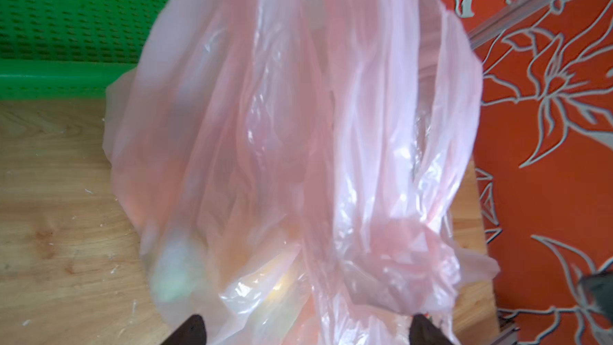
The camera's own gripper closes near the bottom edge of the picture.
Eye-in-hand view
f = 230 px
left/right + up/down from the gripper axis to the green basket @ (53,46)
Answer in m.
0.240 m left; 0.107 m up
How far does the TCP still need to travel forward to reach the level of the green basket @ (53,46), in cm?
20.0 cm
